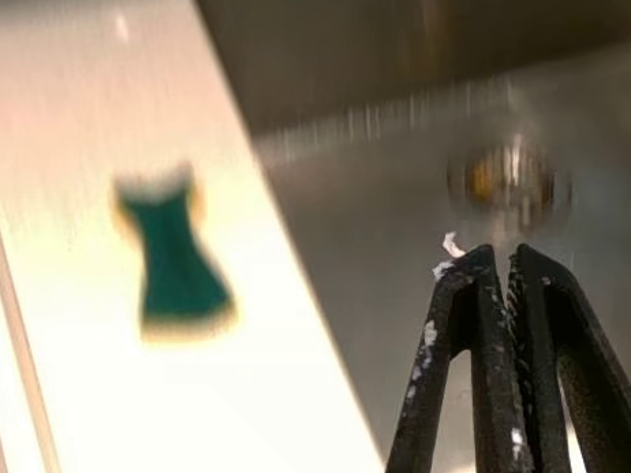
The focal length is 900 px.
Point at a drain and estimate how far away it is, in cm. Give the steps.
Pixel: (508, 182)
Opposite edges: (475, 153), (551, 217)
Span in the image = √((551 - 475)² + (217 - 153)²) = 99 px
Actual span ≈ 9.3 cm
Depth = focal length · actual span / span in the image = 900 · 9.3 / 99 = 84.5 cm
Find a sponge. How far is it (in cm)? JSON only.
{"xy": [186, 298], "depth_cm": 49.4}
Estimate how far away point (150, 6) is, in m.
0.586
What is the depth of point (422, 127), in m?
0.832
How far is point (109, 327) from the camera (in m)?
0.478
